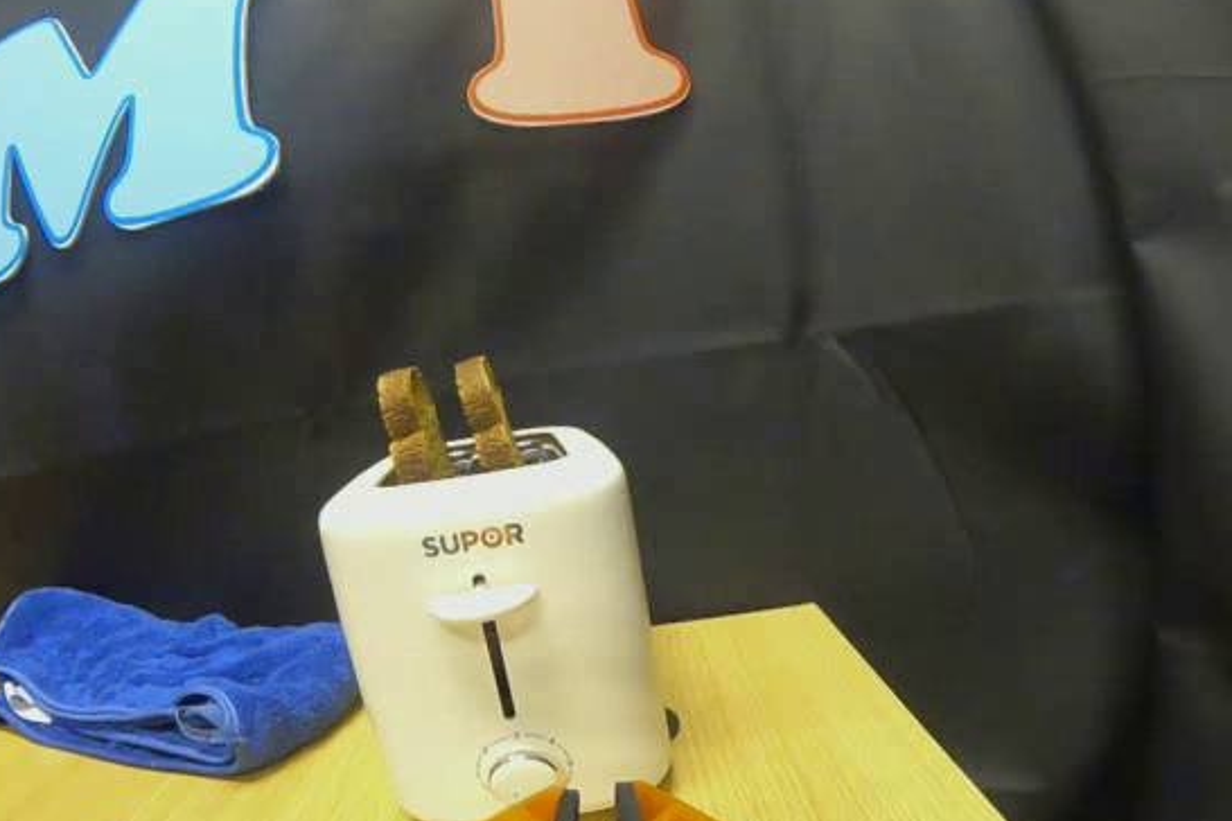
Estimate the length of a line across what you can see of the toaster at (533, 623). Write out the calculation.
Real span: about 11.3 cm
Opposite edges: (352, 660), (646, 601)
Span in the image = sqrt((646 - 352)^2 + (660 - 601)^2) = 300 px
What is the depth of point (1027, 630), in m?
0.404
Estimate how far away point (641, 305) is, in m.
0.465
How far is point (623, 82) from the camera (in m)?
0.437
